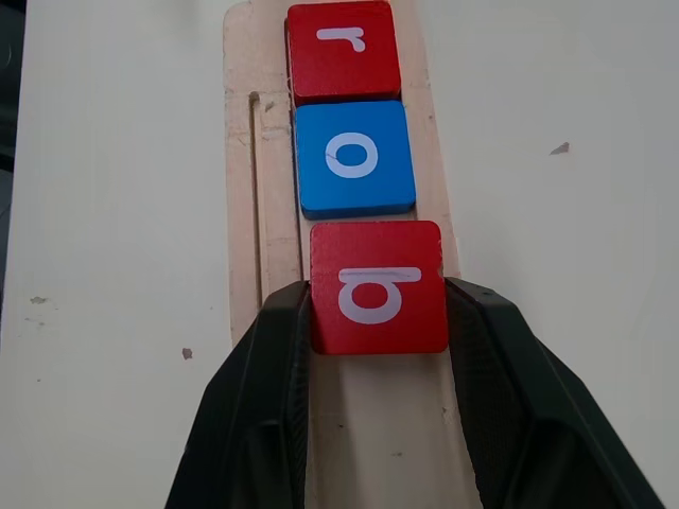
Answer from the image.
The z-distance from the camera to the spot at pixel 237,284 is 119 mm.
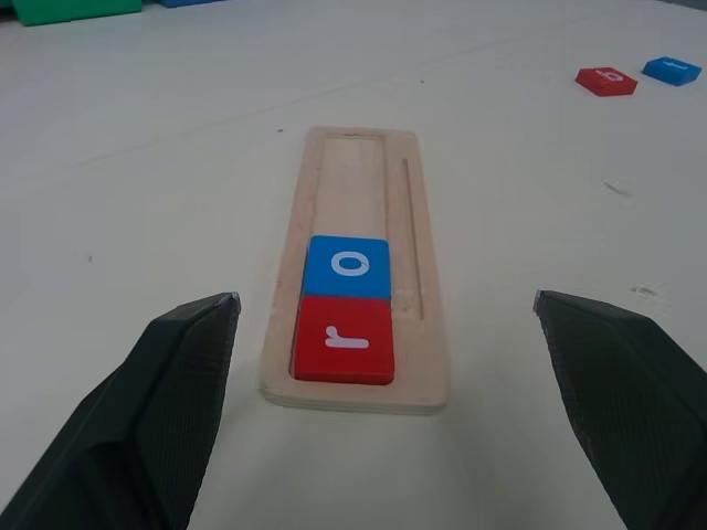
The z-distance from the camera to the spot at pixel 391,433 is 127 mm.
